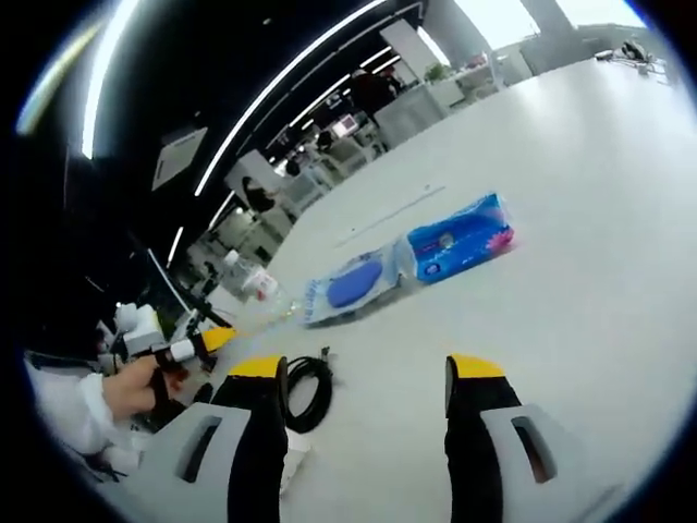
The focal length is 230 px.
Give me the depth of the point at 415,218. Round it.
Roughly 40 cm.

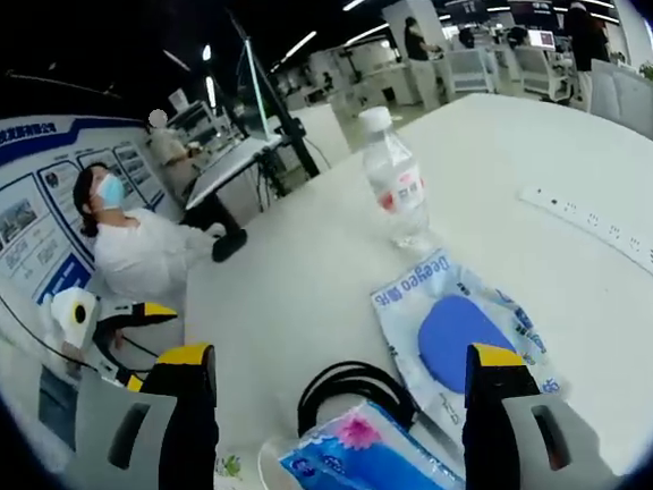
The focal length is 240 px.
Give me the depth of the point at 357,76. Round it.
Roughly 406 cm.

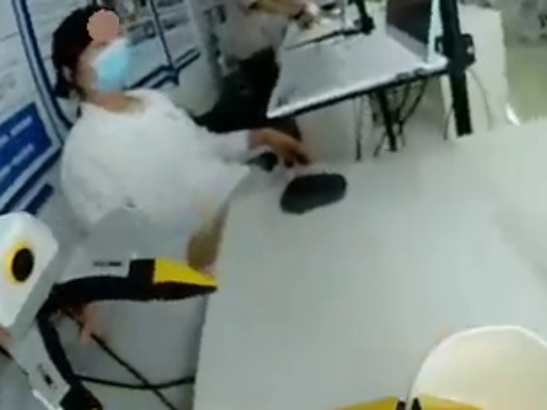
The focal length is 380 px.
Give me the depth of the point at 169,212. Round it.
Roughly 82 cm.

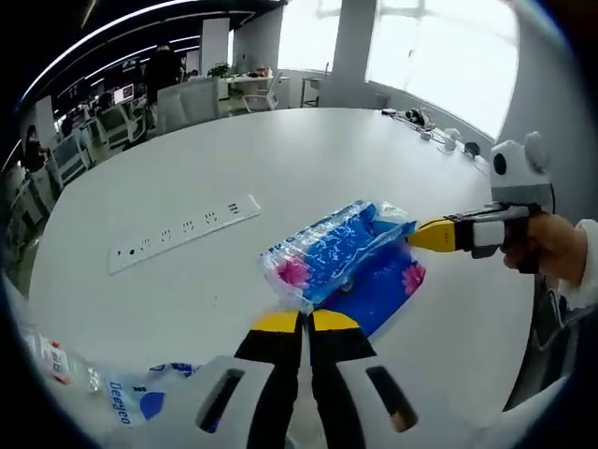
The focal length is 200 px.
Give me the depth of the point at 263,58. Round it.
Roughly 339 cm.

